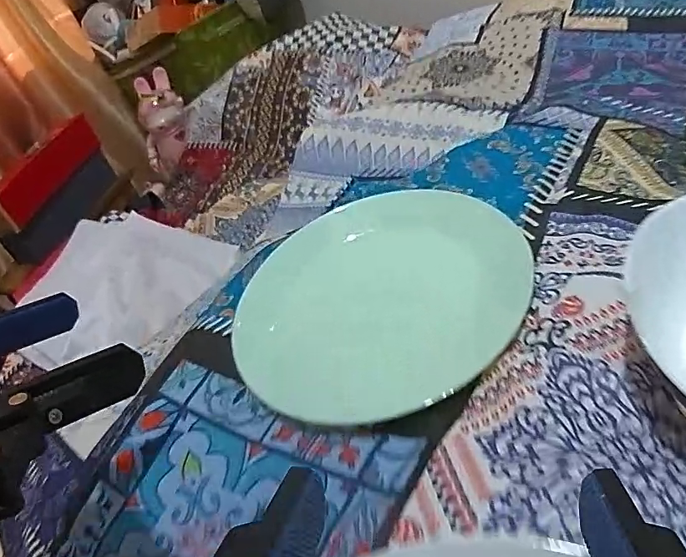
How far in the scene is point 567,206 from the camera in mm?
305

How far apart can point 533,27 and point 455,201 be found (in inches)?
17.42

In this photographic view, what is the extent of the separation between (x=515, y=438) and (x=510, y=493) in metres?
0.03

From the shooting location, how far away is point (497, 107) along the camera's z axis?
0.53 metres

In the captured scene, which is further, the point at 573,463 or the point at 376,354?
the point at 376,354

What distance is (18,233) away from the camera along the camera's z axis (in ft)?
2.87

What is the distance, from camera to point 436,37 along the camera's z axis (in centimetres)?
77.0

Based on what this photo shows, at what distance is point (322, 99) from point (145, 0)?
1049 mm

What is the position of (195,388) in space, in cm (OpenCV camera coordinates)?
(-9.5, 6.6, 31.5)

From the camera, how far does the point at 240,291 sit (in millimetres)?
375

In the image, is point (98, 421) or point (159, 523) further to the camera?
point (98, 421)

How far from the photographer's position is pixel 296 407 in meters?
0.26

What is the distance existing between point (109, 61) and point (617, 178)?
1662 millimetres

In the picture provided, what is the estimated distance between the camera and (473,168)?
380 millimetres

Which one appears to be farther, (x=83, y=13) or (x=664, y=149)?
(x=83, y=13)

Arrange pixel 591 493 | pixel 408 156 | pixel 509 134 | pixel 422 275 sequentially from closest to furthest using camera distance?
pixel 591 493 → pixel 422 275 → pixel 509 134 → pixel 408 156

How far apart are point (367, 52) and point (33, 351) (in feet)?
2.36

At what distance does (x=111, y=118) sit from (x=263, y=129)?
0.95m

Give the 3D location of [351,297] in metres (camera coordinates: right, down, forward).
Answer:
(0.005, 0.012, 0.324)

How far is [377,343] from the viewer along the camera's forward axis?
289 mm

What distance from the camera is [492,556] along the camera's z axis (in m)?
0.15

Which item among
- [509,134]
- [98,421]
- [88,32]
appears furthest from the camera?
[88,32]

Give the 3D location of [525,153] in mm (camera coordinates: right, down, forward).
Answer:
(135, -100, 373)
